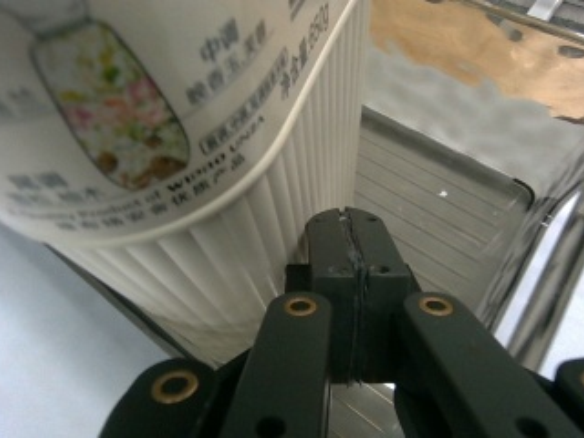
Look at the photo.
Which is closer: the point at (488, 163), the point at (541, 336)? Going with the point at (541, 336).
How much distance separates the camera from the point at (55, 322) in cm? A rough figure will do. That's 17cm.
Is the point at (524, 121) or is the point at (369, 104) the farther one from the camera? The point at (369, 104) is deeper.
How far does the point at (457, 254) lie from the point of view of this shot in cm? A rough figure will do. The depth is 17cm.
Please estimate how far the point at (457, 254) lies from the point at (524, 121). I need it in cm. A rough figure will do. Around 6cm.
